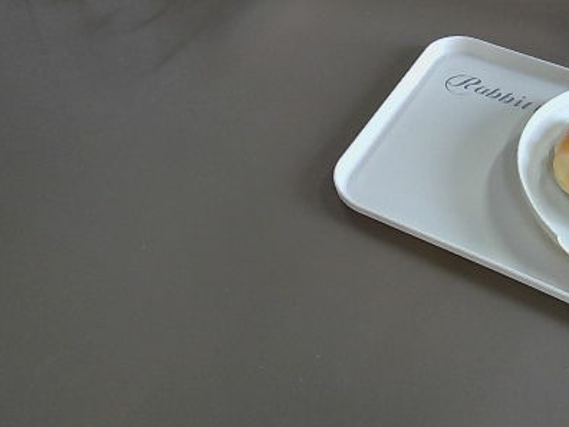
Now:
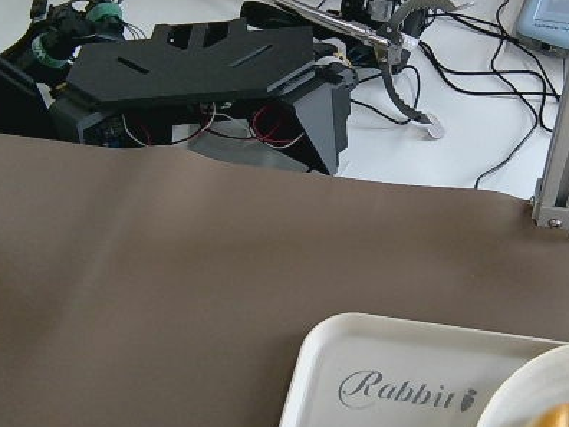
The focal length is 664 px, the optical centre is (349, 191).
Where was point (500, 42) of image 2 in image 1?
out of view
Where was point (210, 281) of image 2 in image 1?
[368, 4]
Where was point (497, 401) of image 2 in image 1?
[562, 103]
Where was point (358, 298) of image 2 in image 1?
[477, 37]
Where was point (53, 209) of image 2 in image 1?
out of view
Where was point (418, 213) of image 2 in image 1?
out of view
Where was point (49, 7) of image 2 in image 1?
out of view
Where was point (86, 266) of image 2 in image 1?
out of view
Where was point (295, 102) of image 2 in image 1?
out of view
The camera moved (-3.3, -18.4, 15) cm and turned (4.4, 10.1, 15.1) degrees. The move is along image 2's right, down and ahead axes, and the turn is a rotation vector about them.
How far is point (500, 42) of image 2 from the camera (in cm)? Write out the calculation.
Match in image 1: out of view, so can't triangulate
Estimated depth: about 89.1 cm
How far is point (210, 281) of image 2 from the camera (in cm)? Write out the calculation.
Match in image 1: (368, 4)
Lens distortion: small
Corrected for the turn = (368, 4) rotated by (-4.4, -10.1, -15.1) degrees = (209, 72)
Disparity in y = 72 - 281 = -209 px
Pixels from centre = 72 - 191 = -119 px
Depth = (focal length * move down - pixels from centre * move ahead) / disparity = (664 * (-18.4) - (-119) * 15) / (-209) = (-12217.6 - (-1785)) / (-209) = -10432.6 / (-209) = 49.9 cm
